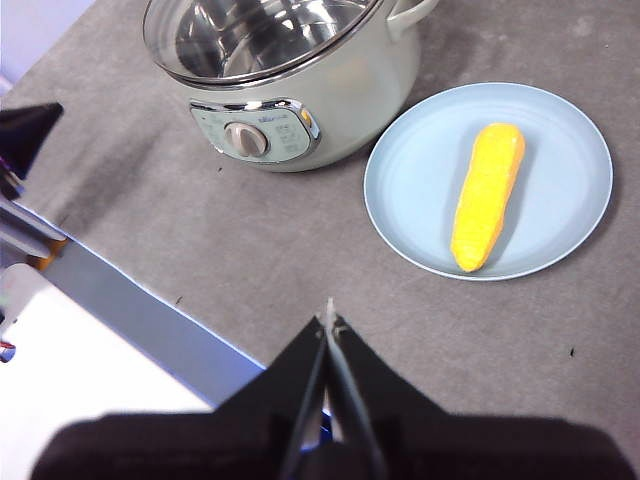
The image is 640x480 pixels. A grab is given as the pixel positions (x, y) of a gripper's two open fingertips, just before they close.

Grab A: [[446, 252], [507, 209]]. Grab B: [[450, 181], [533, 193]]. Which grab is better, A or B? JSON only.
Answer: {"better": "B", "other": "finger_hits_object"}

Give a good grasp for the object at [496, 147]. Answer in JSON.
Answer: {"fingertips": [[451, 200], [521, 213]]}

